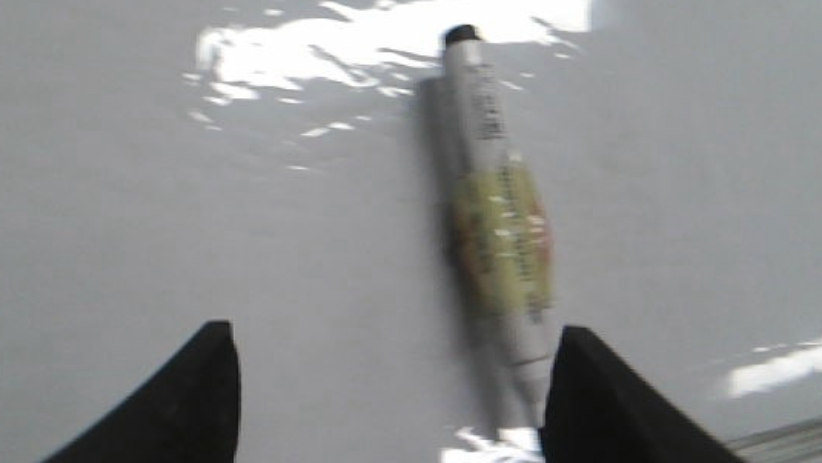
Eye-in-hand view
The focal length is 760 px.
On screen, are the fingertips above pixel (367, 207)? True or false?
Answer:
False
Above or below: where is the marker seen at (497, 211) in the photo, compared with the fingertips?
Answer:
Above
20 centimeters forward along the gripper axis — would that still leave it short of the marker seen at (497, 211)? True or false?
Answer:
False
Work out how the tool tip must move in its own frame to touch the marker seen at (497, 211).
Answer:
Right 3.3 centimeters, down 2.4 centimeters and forward 11.5 centimeters
